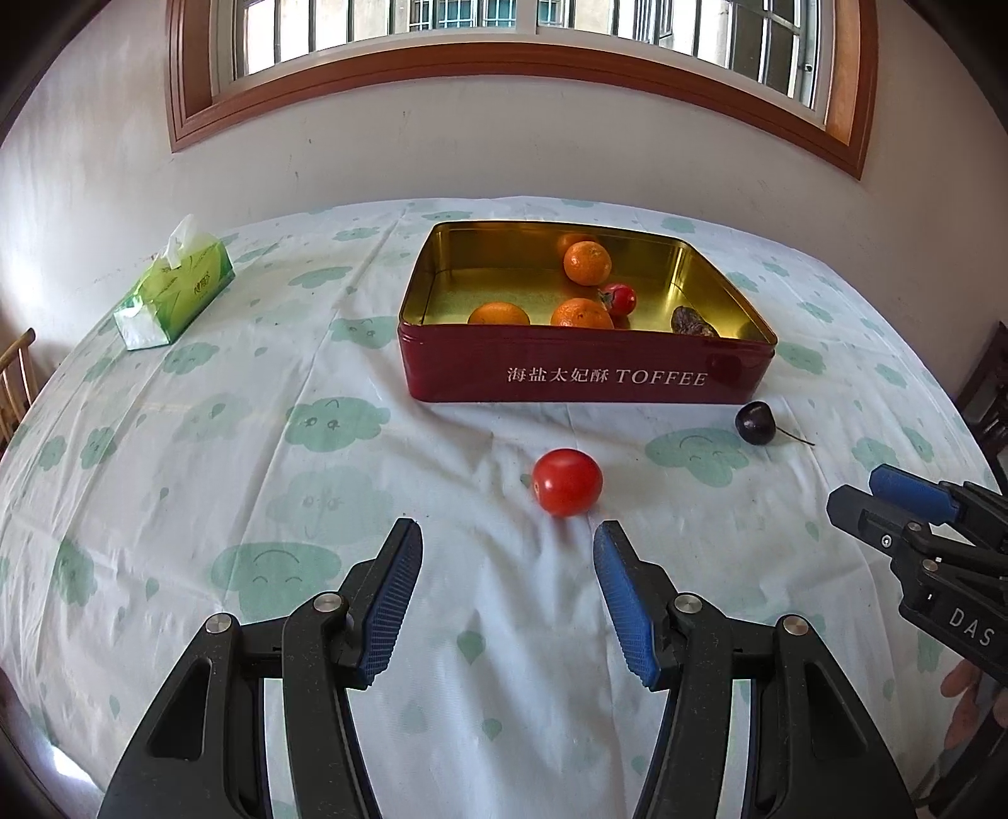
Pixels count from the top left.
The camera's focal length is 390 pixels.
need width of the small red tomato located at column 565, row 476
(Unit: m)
0.03 m
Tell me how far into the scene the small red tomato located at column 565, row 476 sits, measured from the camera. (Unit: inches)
6 in
